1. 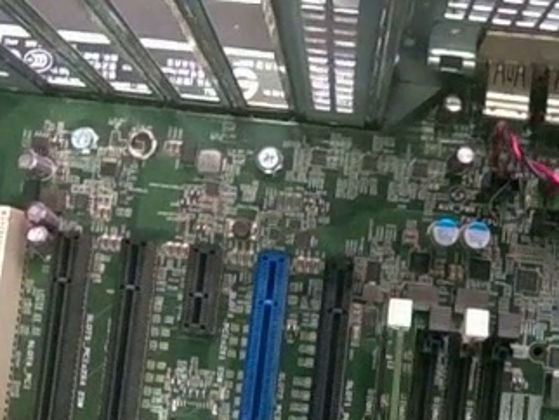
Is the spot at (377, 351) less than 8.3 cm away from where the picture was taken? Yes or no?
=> no
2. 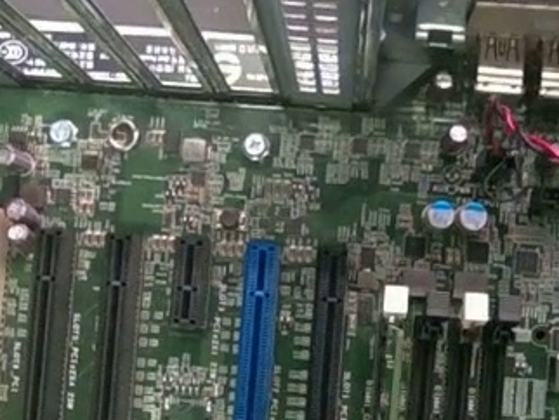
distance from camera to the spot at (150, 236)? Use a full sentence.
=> The camera is separated from the spot at (150, 236) by 20.9 cm.
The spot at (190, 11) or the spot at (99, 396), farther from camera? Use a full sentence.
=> Looking at the spot at (190, 11) and the spot at (99, 396), the one further back is the spot at (99, 396).
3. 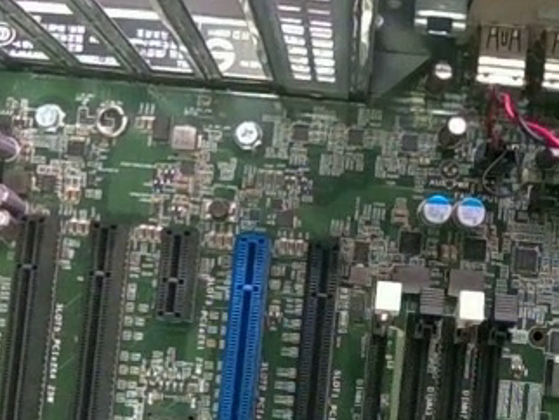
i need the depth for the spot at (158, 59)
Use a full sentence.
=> The distance between the camera and the spot at (158, 59) comes out to 19.2 cm.
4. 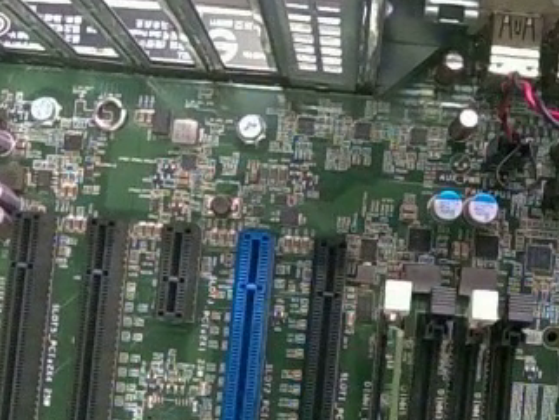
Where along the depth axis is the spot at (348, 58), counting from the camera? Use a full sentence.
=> The picture puts the spot at (348, 58) at a depth of 17.1 cm.
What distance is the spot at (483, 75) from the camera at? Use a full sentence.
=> The spot at (483, 75) appears at a camera distance of 18.4 cm.
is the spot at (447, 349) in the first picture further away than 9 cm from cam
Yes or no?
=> yes
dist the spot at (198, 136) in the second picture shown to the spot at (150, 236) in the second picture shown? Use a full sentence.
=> distance from the spot at (198, 136) in the second picture shown to the spot at (150, 236) in the second picture shown is roughly 3.4 cm
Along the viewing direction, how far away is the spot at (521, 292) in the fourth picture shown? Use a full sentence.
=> Along the camera's viewing axis, the spot at (521, 292) in the fourth picture shown is 18.3 cm out.
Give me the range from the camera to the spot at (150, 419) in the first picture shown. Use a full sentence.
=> Looking through the camera, the spot at (150, 419) in the first picture shown is about 20.8 cm away.
